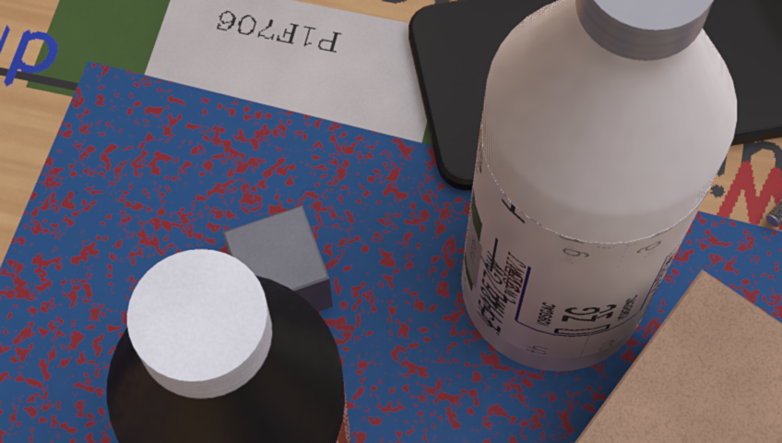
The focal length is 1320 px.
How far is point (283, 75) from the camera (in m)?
0.499
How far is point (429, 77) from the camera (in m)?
0.489
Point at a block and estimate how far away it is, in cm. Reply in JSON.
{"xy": [283, 255], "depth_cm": 43.9}
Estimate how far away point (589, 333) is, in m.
0.416
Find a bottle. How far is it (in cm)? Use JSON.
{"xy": [223, 360], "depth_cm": 27.9}
